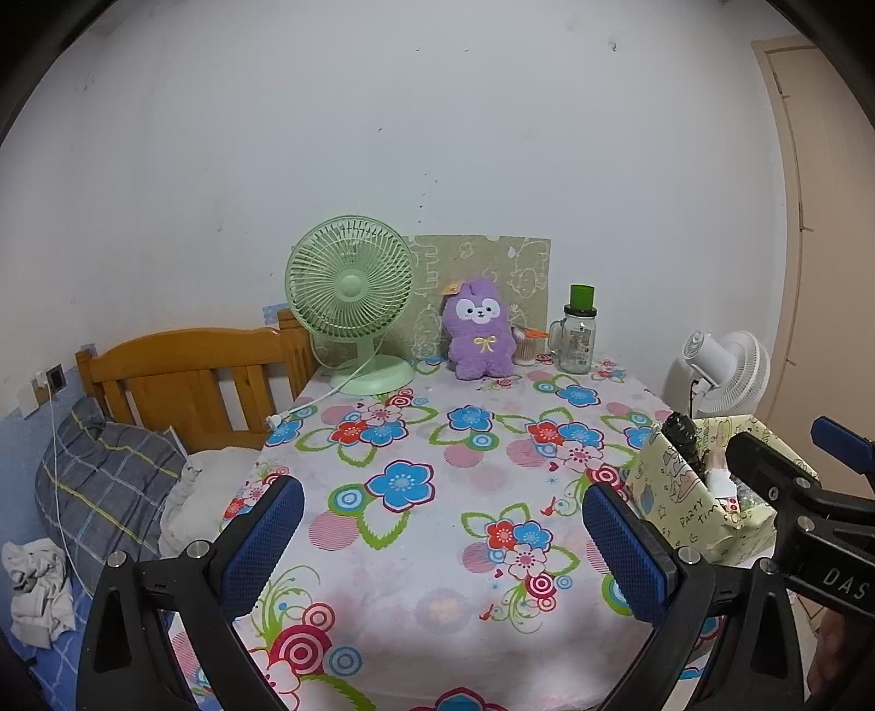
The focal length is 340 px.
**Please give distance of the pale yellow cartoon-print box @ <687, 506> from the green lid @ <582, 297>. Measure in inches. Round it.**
20 in.

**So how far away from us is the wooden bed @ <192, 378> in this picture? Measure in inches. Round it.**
28 in.

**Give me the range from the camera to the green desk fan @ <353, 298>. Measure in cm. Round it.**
51 cm.

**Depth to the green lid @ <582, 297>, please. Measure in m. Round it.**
0.63 m.

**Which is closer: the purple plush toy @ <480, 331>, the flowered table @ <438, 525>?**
The flowered table.

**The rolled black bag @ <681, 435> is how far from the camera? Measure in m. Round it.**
0.27 m.

